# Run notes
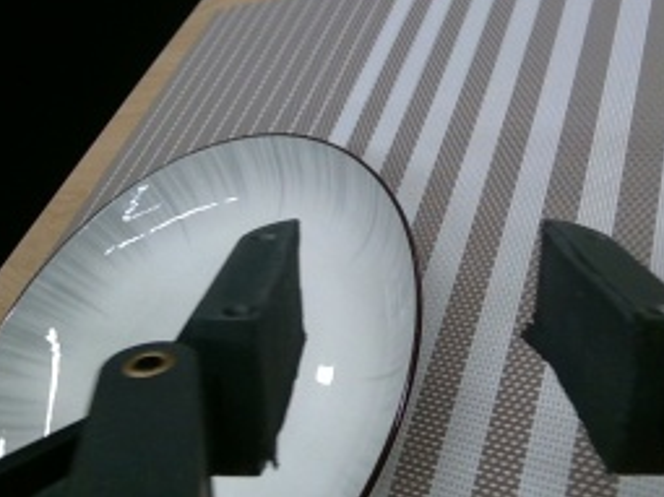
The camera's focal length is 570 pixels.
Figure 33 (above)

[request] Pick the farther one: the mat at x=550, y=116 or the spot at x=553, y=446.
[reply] The mat at x=550, y=116
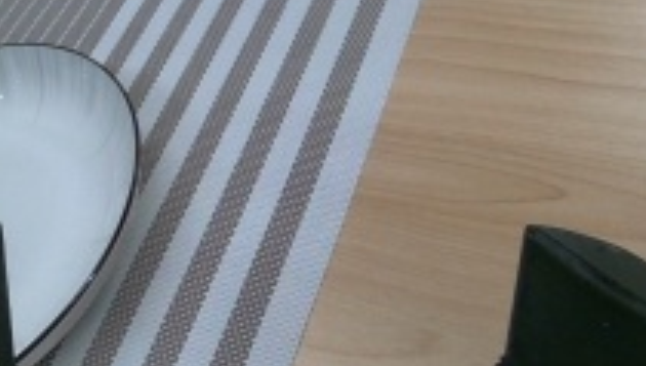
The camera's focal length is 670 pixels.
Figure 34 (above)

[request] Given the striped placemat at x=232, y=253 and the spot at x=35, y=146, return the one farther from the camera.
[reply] The spot at x=35, y=146
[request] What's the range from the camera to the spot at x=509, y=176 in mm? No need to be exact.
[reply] 237mm
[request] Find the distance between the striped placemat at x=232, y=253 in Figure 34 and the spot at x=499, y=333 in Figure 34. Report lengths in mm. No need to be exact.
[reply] 90mm
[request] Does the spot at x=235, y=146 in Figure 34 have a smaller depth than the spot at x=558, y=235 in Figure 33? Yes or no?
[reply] No
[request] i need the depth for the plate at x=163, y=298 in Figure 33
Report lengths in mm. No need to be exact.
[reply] 239mm
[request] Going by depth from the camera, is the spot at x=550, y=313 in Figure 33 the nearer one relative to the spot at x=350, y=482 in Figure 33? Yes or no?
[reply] Yes
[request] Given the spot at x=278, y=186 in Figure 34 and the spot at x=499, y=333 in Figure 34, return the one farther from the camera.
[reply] The spot at x=278, y=186 in Figure 34
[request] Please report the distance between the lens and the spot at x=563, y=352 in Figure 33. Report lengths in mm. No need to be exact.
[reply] 91mm
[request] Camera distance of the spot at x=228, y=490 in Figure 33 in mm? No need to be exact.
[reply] 182mm
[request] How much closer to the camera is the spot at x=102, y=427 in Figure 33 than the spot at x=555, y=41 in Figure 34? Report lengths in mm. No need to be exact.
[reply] 213mm
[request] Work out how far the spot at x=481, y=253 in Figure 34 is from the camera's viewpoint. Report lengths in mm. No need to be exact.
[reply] 220mm
